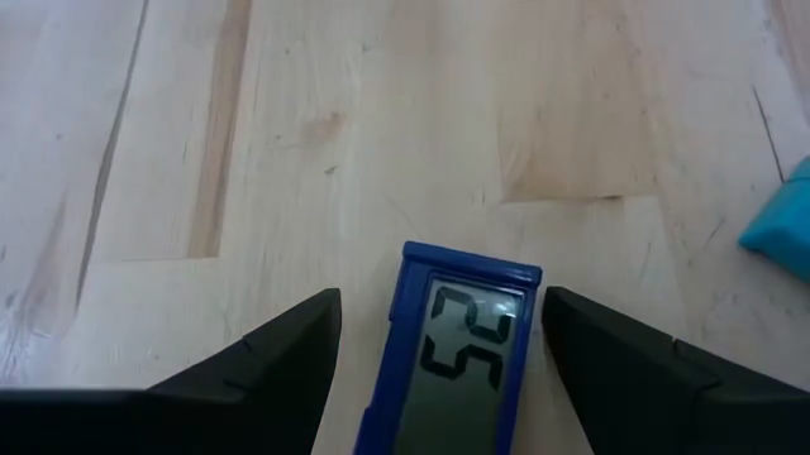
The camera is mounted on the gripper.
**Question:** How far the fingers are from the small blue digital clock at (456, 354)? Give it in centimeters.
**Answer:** Roughly 2.1 centimeters.

